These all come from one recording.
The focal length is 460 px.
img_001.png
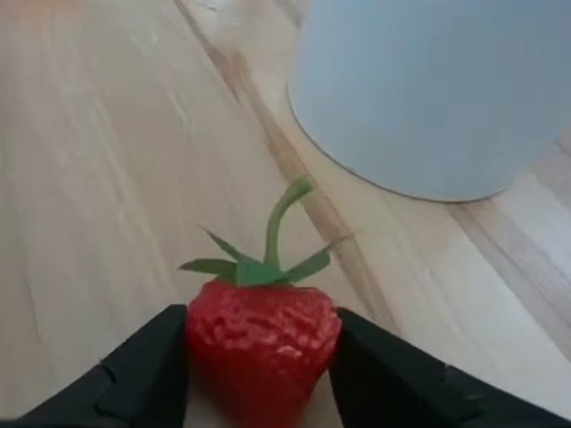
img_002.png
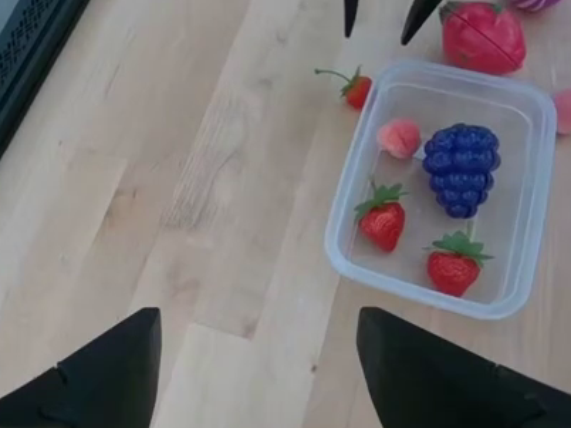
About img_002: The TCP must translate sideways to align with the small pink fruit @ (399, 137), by 0.122 m right.
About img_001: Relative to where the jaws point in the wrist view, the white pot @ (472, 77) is 0.058 m up.
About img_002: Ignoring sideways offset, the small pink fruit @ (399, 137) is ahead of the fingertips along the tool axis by 0.254 m.
